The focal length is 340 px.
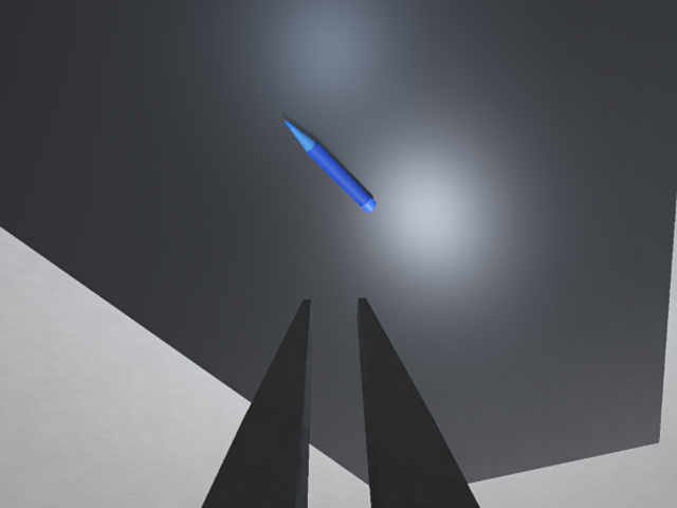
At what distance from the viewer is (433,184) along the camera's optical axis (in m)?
0.317

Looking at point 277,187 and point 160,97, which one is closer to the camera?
point 160,97

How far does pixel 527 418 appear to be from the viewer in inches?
23.69

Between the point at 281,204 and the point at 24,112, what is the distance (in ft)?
0.703

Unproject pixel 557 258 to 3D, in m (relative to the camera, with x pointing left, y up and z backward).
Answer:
(-0.246, -0.005, -0.376)

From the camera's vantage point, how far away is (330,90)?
0.265m

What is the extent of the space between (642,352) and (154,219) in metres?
0.668

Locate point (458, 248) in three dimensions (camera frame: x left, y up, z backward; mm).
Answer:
(-130, 6, -363)

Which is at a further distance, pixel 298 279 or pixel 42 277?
pixel 42 277

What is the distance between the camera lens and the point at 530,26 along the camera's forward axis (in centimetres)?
24.2

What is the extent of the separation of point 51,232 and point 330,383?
0.397 m

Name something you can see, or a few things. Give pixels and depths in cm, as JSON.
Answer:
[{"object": "marker", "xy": [334, 169], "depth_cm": 29.2}]

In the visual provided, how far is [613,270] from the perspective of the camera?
38.9 centimetres

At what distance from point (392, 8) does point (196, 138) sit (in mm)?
181

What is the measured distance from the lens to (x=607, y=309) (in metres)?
0.430

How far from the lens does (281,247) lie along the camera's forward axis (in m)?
0.356

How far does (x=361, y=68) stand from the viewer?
0.256 m

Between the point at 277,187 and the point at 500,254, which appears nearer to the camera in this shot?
the point at 277,187
